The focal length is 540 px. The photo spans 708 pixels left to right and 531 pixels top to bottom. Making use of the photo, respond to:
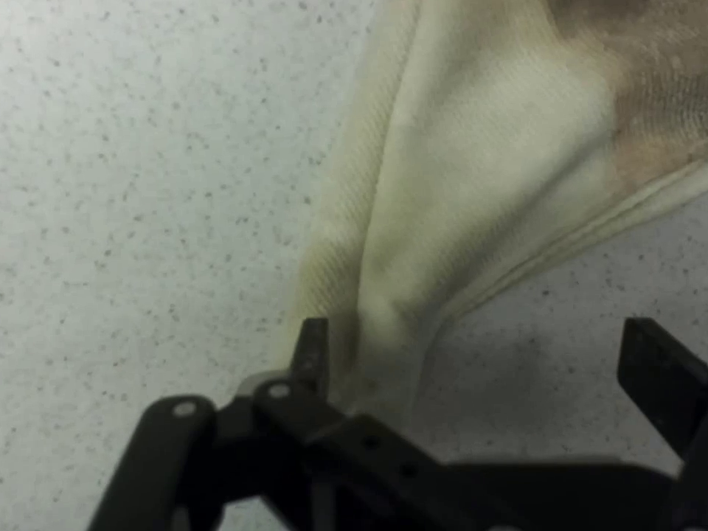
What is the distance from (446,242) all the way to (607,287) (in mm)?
76

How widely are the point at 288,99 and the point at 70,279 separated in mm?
93

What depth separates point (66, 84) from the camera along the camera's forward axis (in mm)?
166

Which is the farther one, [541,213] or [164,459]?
[541,213]

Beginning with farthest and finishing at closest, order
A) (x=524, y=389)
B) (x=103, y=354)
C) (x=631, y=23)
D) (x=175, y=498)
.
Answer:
(x=524, y=389) > (x=103, y=354) > (x=631, y=23) > (x=175, y=498)

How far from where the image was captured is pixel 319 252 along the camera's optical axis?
0.18 meters

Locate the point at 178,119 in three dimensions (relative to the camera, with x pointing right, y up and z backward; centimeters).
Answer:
(-5.5, 4.6, -17.2)

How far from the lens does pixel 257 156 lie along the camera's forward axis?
17.7cm

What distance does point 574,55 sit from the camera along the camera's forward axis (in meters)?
0.16

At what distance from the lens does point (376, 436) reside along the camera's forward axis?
9.4cm

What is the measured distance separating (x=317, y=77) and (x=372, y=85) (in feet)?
0.06

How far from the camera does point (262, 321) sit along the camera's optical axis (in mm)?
191

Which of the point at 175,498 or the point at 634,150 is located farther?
the point at 634,150

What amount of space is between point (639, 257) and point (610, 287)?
0.01m

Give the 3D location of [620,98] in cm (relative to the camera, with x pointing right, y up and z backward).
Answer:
(8.3, 5.2, -16.6)

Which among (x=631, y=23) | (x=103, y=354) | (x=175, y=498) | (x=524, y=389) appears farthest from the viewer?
(x=524, y=389)

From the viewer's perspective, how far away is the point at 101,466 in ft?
0.65

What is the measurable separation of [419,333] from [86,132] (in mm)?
122

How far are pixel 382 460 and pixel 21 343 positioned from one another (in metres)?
0.15

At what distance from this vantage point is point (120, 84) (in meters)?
0.17

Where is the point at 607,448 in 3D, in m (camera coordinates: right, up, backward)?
(0.105, -0.076, -0.222)

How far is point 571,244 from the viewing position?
0.19 m

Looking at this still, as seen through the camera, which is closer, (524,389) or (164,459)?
(164,459)
